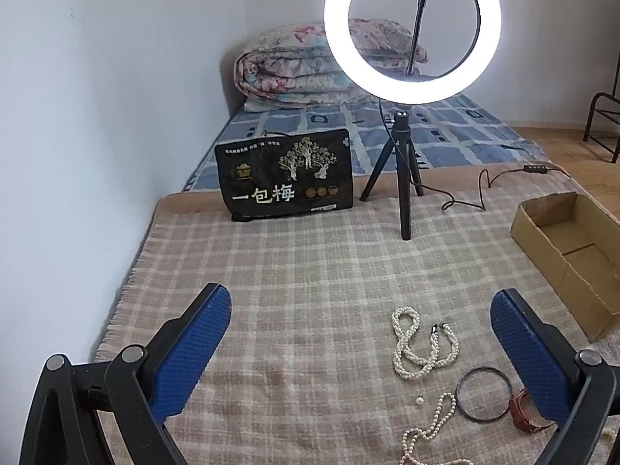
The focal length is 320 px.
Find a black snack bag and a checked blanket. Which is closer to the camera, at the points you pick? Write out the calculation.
Black snack bag: pixel (287, 175), depth ~ 53.8 cm
Checked blanket: pixel (305, 275), depth ~ 44.5 cm
Comparison: 44.5 < 53.8
Closer to the camera: checked blanket
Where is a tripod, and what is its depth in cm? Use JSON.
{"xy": [405, 163], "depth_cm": 50.5}
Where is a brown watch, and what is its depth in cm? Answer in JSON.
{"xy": [528, 414], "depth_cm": 24.9}
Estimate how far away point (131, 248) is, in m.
0.458
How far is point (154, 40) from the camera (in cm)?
52.2
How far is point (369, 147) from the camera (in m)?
0.861
